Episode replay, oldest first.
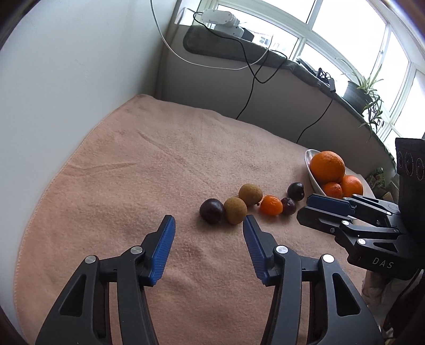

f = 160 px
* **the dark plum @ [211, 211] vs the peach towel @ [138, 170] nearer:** dark plum
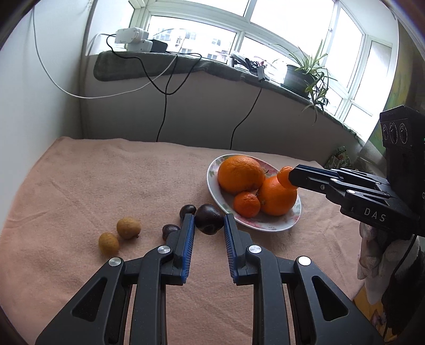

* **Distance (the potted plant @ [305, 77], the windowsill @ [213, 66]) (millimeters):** 366
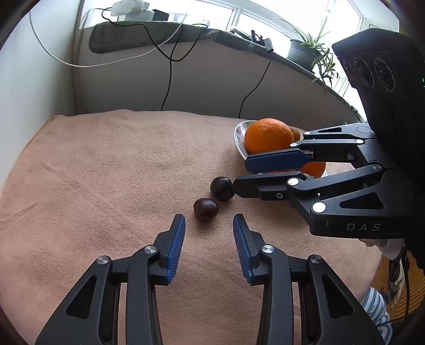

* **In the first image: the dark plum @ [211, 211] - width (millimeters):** 25
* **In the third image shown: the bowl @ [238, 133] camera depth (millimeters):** 238
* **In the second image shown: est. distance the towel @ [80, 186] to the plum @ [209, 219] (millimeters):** 220
